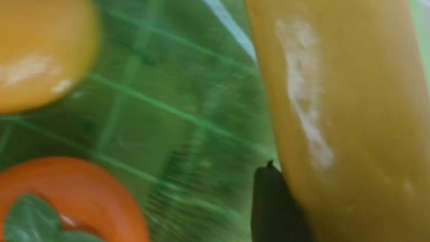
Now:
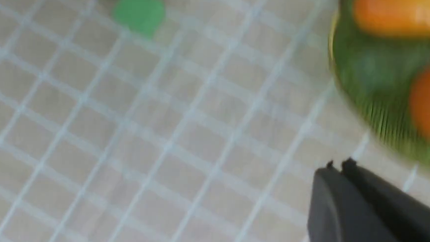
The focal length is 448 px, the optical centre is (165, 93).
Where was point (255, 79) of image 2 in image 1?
out of view
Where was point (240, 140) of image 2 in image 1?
out of view
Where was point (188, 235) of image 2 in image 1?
out of view
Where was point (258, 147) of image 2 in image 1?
out of view
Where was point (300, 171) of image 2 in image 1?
out of view
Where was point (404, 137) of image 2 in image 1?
out of view
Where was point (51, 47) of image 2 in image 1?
out of view
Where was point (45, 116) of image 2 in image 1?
out of view
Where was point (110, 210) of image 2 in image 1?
out of view
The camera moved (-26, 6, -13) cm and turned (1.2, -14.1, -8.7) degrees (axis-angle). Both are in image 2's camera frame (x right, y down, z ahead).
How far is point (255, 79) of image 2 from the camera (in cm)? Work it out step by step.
Same point in image 1: out of view, so can't triangulate
Depth by eye ≈ 41.2 cm
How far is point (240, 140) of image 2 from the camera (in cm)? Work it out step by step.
Same point in image 1: out of view, so can't triangulate
Depth by eye ≈ 40.5 cm
